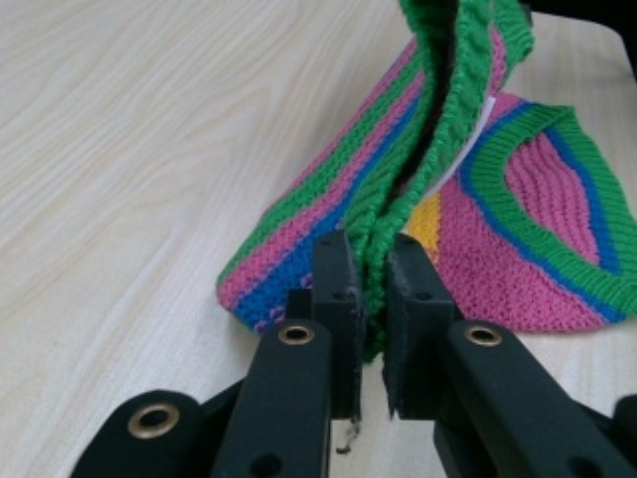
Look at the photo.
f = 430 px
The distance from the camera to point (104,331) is 16 cm.
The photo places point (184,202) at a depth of 20 cm.
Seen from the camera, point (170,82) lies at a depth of 27 cm.
